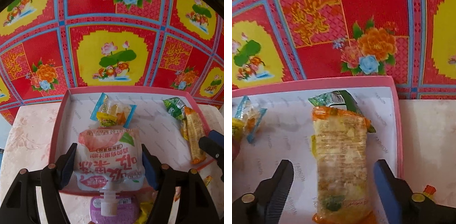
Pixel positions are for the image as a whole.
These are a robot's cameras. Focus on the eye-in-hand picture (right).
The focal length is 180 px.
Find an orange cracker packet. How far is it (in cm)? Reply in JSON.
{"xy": [340, 131], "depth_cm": 14.7}
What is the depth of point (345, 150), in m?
0.14
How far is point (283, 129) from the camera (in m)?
0.22
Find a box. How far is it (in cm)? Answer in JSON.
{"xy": [398, 140], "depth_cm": 14.3}
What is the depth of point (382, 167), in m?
0.10
